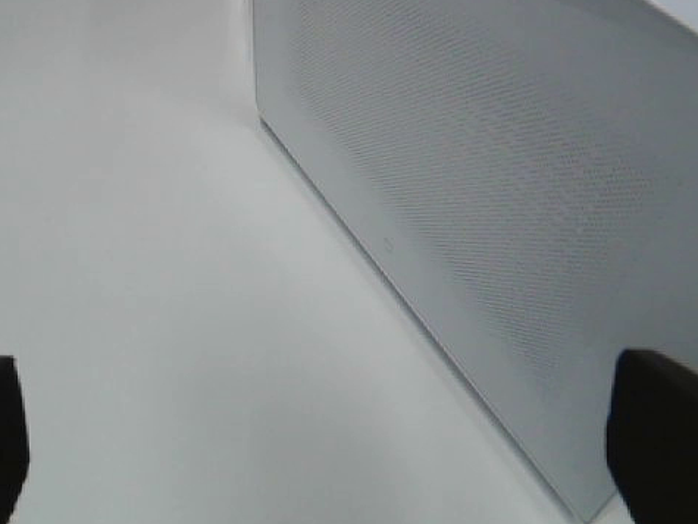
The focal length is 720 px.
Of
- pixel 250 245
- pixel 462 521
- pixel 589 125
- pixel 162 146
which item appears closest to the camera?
pixel 589 125

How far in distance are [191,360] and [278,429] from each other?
0.208 ft

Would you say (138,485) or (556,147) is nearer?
(556,147)

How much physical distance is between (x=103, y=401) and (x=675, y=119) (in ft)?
0.99

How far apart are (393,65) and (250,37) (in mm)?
275

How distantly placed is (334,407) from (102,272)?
0.16m

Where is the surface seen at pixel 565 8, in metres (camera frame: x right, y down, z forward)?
(0.072, -0.085, 0.242)

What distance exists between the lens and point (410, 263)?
1.327ft

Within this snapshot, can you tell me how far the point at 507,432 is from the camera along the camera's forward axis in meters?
0.39

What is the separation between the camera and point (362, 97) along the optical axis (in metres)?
0.38

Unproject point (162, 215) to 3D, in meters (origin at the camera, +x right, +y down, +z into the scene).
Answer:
(-0.121, -0.030, 0.464)

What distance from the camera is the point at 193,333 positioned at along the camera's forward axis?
1.352ft

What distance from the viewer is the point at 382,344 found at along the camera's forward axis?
0.41 metres

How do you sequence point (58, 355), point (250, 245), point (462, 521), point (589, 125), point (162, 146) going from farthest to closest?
point (162, 146)
point (250, 245)
point (58, 355)
point (462, 521)
point (589, 125)

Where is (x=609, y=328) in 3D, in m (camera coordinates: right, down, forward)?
(0.099, 0.025, 0.286)

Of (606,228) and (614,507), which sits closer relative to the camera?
(606,228)

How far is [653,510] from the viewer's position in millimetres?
113

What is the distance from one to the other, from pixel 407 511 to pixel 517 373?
8.5 cm

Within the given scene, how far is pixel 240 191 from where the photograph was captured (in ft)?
1.57

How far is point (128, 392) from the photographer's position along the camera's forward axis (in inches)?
15.30

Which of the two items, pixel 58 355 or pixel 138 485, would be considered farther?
pixel 58 355

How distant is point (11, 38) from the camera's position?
0.57 m

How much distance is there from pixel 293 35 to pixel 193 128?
0.13m
